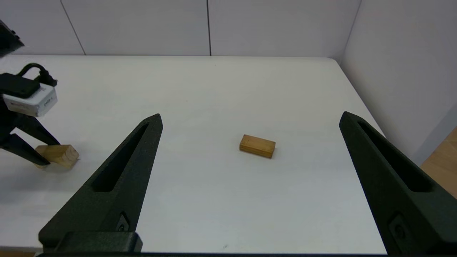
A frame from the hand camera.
Can I get the width of the slab?
A. 0.018 m
B. 0.047 m
C. 0.029 m
=> C.
From where this photo was taken, how far away is the slab?
A. 0.797 m
B. 1.714 m
C. 0.371 m
D. 3.687 m
=> C.
Actual length of the slab, please.
A. 0.211 m
B. 0.056 m
C. 0.411 m
D. 0.109 m
=> B.
